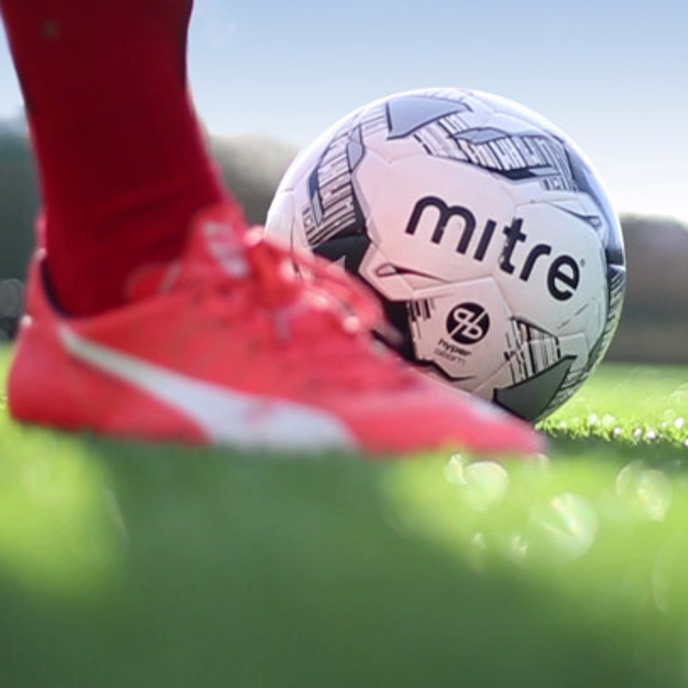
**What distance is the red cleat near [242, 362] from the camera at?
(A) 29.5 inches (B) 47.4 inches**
A

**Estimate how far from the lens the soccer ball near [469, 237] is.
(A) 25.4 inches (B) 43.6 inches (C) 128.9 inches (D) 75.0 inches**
B

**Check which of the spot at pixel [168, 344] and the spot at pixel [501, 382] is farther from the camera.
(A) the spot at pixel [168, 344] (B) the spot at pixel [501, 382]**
B

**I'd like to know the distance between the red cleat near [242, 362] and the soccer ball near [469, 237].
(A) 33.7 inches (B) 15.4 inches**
B

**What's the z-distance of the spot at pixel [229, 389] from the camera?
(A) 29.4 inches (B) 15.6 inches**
A

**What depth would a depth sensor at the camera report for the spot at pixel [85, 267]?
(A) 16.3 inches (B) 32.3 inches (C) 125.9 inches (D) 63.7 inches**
B

